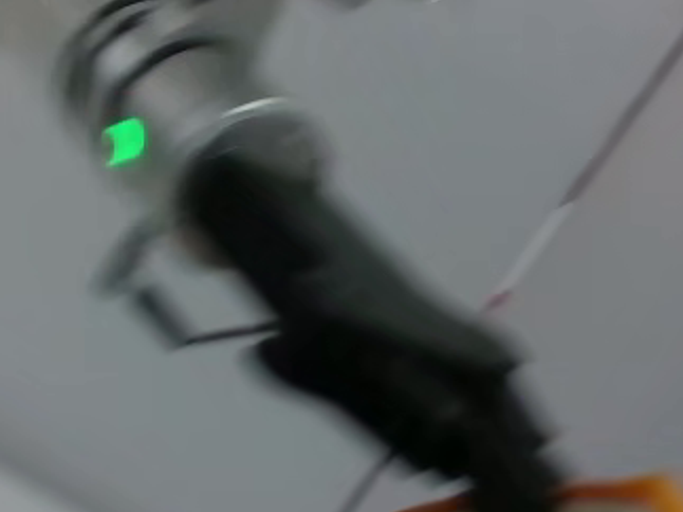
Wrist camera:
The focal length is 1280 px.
**Question:** Work out how far point column 654, row 115 is from the camera's viewpoint. Answer in centimetres.
**Answer:** approx. 87.1 centimetres

**Question:** how far apart point column 481, row 75 and point column 1, row 322
Answer in centimetres.
**Answer:** approx. 34.4 centimetres

**Question:** How far back from the lens is point column 595, row 147 in centimetres?
**Answer:** approx. 88.3 centimetres

